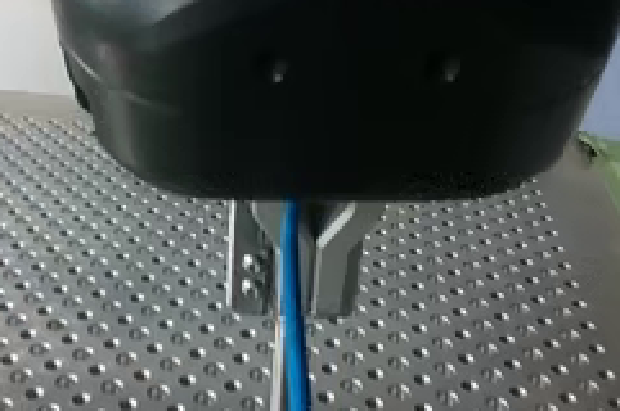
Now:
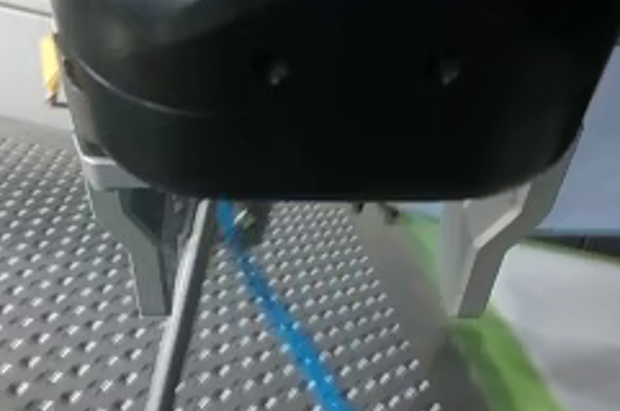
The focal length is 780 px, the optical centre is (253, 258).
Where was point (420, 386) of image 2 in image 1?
[603, 377]
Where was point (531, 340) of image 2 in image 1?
out of view
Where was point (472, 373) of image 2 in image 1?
out of view
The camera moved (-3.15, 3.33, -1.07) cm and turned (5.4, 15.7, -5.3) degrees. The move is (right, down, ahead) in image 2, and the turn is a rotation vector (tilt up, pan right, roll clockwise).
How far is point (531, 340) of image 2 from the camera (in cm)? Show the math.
Same point in image 1: out of view, so can't triangulate
Depth ~ 47.1 cm
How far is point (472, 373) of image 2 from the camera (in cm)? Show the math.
Same point in image 1: out of view, so can't triangulate
Depth ~ 40.5 cm
